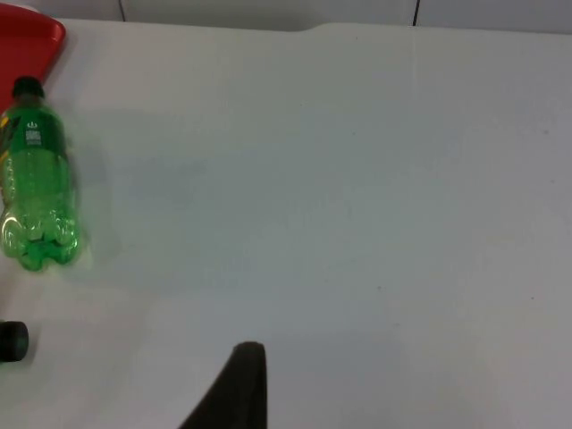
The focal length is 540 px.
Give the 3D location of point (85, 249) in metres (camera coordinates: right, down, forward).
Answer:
(-0.179, 0.018, 0.491)

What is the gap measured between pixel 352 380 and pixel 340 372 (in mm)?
10

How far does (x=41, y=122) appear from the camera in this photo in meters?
0.515

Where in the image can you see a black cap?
(10, 341)

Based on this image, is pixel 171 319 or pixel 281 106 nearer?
pixel 171 319

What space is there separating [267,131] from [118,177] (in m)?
0.164

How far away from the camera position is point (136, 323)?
1.451ft

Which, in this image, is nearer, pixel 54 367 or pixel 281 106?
pixel 54 367

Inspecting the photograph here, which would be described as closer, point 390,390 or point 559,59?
point 390,390

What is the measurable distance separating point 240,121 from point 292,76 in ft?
0.333

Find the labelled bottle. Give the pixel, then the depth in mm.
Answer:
(35, 182), 471 mm

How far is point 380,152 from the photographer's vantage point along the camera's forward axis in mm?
572

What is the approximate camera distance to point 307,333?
17.16 inches

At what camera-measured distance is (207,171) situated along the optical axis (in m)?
0.555

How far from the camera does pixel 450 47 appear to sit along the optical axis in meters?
0.695

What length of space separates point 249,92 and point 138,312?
1.007 feet

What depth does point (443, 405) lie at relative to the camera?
399 millimetres

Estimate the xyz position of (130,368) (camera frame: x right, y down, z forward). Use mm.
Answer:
(-117, 106, 418)

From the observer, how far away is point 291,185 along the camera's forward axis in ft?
1.777
